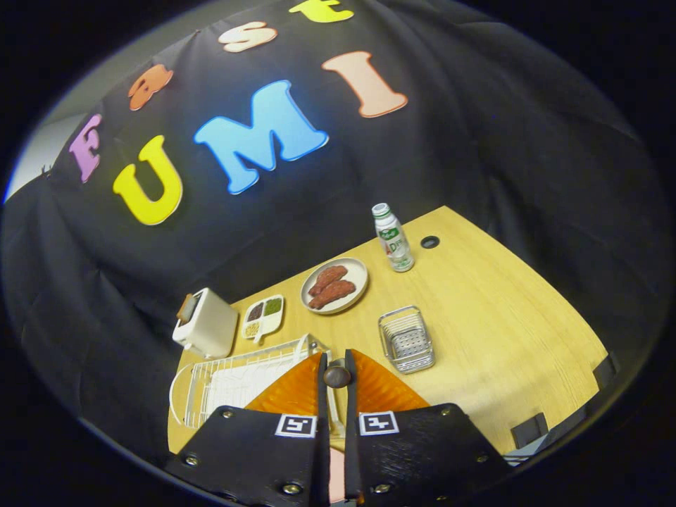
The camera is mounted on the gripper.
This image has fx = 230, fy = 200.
Where along the depth axis is the small bottle located at [393, 238], counting from the camera? (in centimeters) Answer in JSON.
Answer:
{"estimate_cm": 49.1}
The white toaster located at [206, 322] farther than the small metal basket located at [406, 341] by? (in centimeters) Answer in JSON.
Answer:
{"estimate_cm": 16.1}
If I'm looking through this camera, how far away is pixel [186, 162]? (in centimeters) Answer in JSON.
Answer:
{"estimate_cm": 56.2}
At what distance from the camera does the small divided dish located at [263, 315] appear? (in centimeters) Answer in JSON.
Answer:
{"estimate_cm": 62.2}
Report the depth value at the wooden table located at [501, 317]. (in centimeters) Answer in JSON.
Answer:
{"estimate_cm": 32.2}
